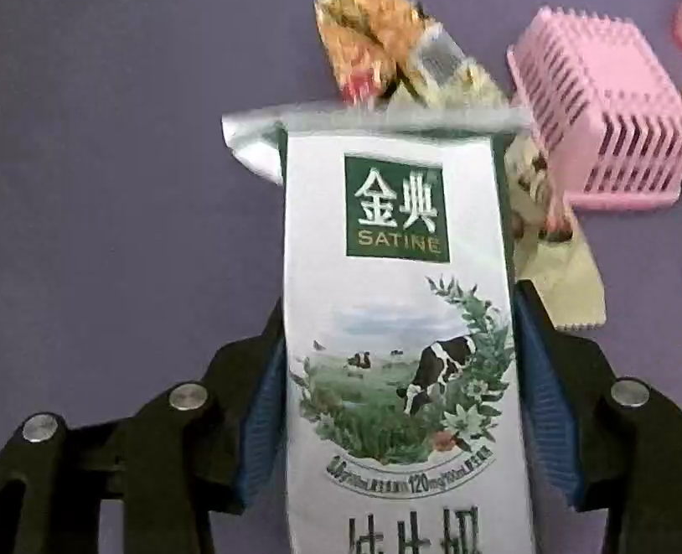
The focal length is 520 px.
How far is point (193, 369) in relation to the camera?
147mm

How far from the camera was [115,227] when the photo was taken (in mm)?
162

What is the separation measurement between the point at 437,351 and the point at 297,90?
12.5 cm

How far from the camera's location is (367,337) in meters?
0.105

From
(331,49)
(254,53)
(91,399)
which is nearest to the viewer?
(91,399)

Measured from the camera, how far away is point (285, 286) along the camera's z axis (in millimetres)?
109

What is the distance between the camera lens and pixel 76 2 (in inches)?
8.03

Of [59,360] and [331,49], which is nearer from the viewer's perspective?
[59,360]

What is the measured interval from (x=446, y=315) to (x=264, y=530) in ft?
0.264

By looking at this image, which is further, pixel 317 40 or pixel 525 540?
pixel 317 40

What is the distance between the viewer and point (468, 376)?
102mm

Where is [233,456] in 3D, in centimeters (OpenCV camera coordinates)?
(-1.7, 2.9, 7.7)

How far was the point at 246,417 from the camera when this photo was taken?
85mm

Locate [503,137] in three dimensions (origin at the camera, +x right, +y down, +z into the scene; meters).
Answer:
(0.042, -0.036, 0.126)

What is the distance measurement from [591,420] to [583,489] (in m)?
0.013

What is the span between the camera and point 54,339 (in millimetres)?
147

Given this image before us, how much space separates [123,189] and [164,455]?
4.76 inches

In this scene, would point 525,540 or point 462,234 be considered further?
point 462,234

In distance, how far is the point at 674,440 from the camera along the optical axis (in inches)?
2.56

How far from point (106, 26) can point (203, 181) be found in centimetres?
10.3

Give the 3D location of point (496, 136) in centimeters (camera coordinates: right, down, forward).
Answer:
(4.0, -3.6, 12.6)

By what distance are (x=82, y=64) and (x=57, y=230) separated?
3.16 inches

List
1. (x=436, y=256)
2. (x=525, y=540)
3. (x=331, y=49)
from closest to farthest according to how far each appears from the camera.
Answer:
(x=525, y=540) → (x=436, y=256) → (x=331, y=49)
